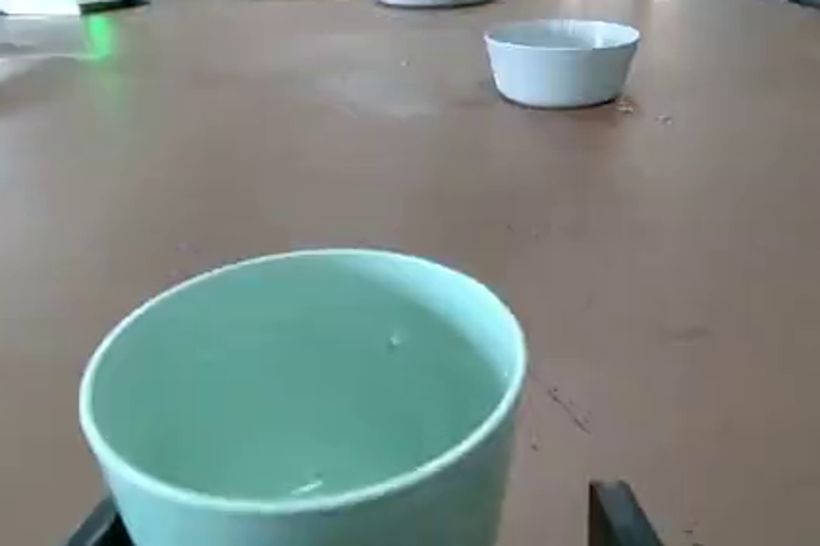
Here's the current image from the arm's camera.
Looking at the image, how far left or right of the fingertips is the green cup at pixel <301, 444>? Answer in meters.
0.017 m to the left
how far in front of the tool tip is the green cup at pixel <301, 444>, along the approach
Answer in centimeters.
about 0.8 cm
